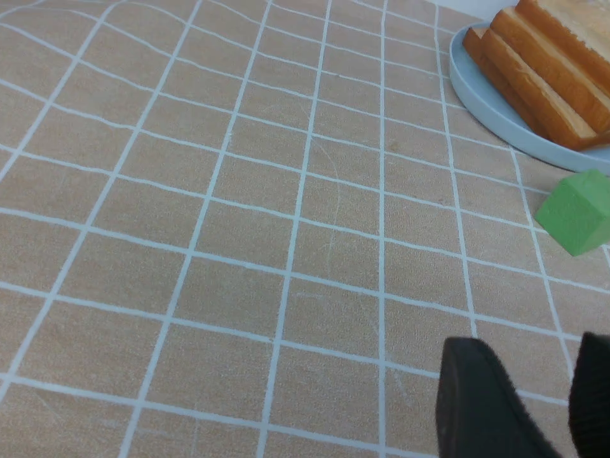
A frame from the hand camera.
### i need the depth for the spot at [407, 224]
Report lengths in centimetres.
Estimated at 31.5 centimetres.

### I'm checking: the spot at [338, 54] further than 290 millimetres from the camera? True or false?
True.

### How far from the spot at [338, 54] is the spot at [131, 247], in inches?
That's roughly 9.4 inches.

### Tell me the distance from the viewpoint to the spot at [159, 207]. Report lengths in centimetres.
I'd say 28.0 centimetres.

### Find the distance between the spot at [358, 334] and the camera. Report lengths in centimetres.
Roughly 25.7 centimetres from the viewpoint.

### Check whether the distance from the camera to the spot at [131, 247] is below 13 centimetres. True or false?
False.

